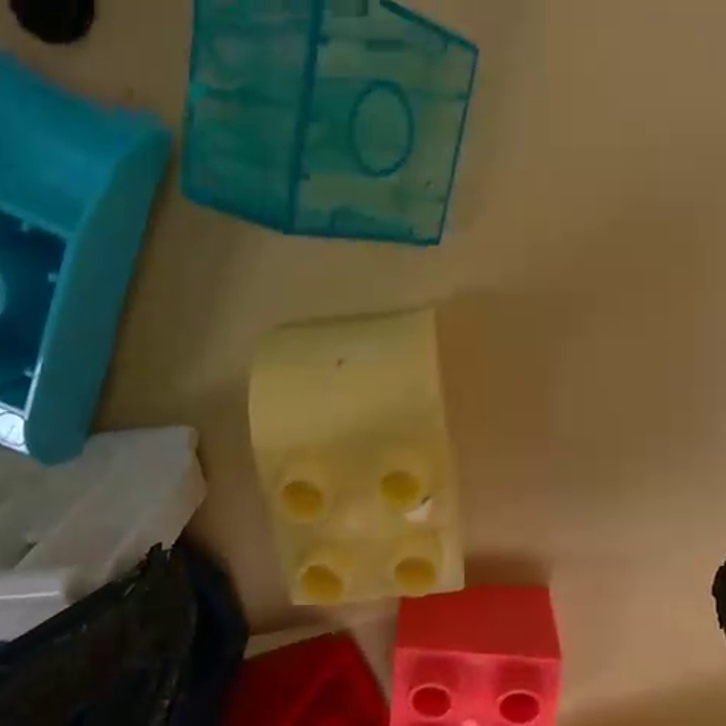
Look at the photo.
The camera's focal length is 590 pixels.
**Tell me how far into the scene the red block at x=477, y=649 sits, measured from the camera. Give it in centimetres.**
11.3 centimetres

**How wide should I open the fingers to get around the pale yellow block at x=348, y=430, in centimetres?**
3.5 centimetres

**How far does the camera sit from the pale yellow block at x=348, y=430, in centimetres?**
10.5 centimetres

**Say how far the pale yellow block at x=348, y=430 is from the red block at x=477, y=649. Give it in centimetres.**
5.0 centimetres

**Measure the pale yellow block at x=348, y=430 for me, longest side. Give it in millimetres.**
55 millimetres

